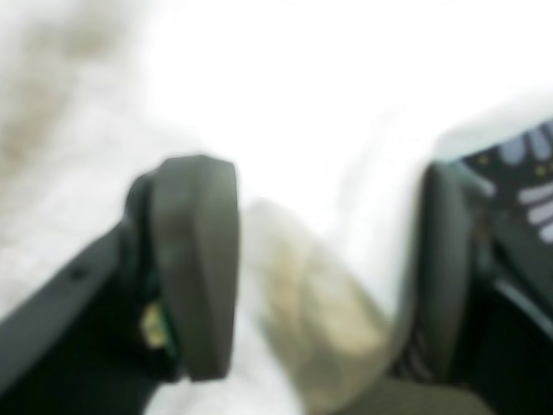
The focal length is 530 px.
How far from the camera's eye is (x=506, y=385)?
0.080 metres

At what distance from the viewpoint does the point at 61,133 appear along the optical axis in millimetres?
144

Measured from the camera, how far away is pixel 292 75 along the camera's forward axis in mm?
125

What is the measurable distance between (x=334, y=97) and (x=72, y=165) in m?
0.072

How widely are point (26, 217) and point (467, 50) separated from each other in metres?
0.118

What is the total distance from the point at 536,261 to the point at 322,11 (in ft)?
0.247

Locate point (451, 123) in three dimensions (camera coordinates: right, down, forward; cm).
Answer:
(3.6, -1.7, 10.7)

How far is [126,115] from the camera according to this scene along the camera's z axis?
0.139 meters

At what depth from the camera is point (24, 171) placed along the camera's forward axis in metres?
0.146

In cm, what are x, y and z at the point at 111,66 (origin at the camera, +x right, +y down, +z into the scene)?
(-4.1, -3.5, 13.9)

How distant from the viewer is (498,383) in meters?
0.082

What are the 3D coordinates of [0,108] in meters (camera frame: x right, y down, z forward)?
(-0.070, -0.025, 0.144)

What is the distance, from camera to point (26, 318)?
2.89 inches

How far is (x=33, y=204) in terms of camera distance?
0.482 feet

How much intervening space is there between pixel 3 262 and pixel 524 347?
13.3cm

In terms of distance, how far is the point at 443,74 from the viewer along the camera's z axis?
111mm

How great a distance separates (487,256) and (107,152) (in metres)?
0.099
